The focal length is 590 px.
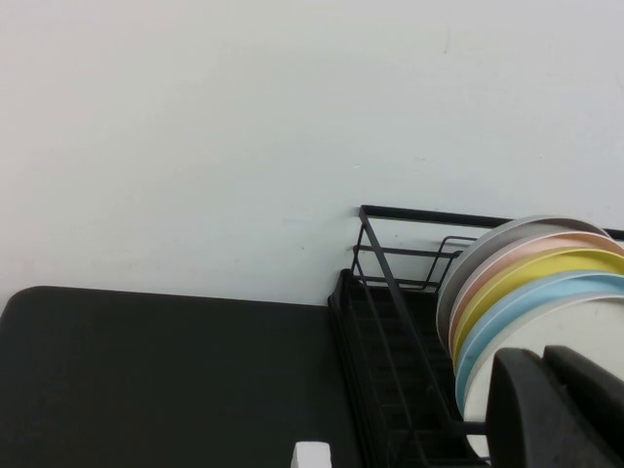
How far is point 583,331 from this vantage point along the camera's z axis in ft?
1.677

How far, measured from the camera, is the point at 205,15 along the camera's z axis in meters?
0.526

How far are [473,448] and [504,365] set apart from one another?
1.400 ft

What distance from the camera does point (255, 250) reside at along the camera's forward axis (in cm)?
67.0

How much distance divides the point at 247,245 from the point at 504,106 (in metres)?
0.310

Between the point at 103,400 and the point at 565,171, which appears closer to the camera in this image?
the point at 103,400

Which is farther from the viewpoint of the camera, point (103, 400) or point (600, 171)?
point (600, 171)

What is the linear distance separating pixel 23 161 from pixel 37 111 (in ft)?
0.183

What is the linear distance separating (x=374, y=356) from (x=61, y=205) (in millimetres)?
366

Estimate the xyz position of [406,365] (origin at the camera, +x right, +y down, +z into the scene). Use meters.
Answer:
(0.106, 0.134, 0.639)

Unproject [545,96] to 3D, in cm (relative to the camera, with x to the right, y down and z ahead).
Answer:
(24.1, -14.8, 60.3)

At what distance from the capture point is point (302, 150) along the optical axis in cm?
60.8

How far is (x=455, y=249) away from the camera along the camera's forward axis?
27.88 inches

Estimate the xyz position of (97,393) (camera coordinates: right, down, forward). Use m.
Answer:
(-0.191, 0.137, 0.537)

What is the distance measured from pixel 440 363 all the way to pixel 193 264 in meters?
0.294

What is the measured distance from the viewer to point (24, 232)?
2.049 ft

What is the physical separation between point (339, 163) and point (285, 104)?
8.7cm

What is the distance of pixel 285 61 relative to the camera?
1.821 ft

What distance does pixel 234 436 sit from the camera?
52.8 centimetres

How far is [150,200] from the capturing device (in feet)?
2.036
